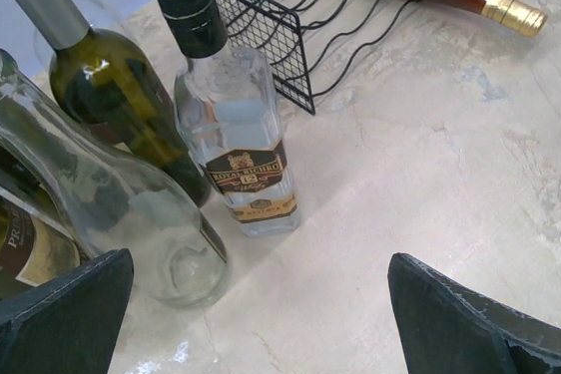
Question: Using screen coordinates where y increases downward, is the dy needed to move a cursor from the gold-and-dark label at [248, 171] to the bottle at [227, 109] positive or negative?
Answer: negative

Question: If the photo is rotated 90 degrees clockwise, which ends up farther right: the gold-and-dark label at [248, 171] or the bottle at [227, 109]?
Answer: the bottle

